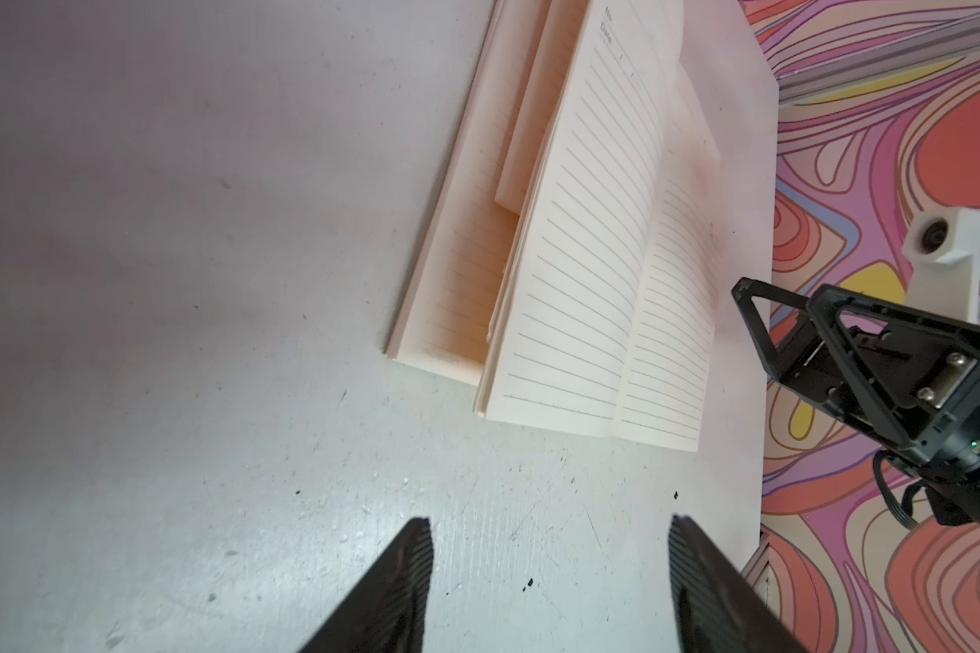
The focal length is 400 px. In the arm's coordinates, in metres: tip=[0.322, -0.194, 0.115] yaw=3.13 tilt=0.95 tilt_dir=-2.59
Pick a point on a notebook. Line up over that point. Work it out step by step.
Notebook: at (562, 301)
Where the gripper would land: (357, 446)
Gap right in the picture ≈ 0.070 m
Gap up in the picture ≈ 0.054 m
Picture right, in the arm's axes = (cos(yaw), sin(yaw)) = (cos(3.13), sin(3.13)) = (-1.000, 0.012)
Picture up, in the arm's axes = (-sin(yaw), cos(yaw)) = (-0.012, -1.000)
Move = gap right × picture right + gap up × picture up = 0.070 × (-1.000, 0.012) + 0.054 × (-0.012, -1.000) = (-0.071, -0.053) m
Target = tip + move = (0.322, -0.194) + (-0.071, -0.053) = (0.251, -0.247) m
Distance to move = √((-0.071)² + (-0.053)²) = 0.089 m
Already lined up (within 0.02 m)? 0.089 ≥ 0.02, so no
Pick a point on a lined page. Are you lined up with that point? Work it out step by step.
Lined page: at (672, 330)
Where the gripper would land: (357, 446)
Gap right in the picture ≈ 0.274 m
Gap up in the picture ≈ 0.030 m
Picture right, in the arm's axes = (cos(yaw), sin(yaw)) = (cos(3.13), sin(3.13)) = (-1.000, 0.012)
Picture up, in the arm's axes = (-sin(yaw), cos(yaw)) = (-0.012, -1.000)
Move = gap right × picture right + gap up × picture up = 0.274 × (-1.000, 0.012) + 0.030 × (-0.012, -1.000) = (-0.274, -0.027) m
Target = tip + move = (0.322, -0.194) + (-0.274, -0.027) = (0.048, -0.221) m
Distance to move = √((-0.274)² + (-0.027)²) = 0.275 m
Lined up (within 0.02 m)? 0.275 ≥ 0.02, so no
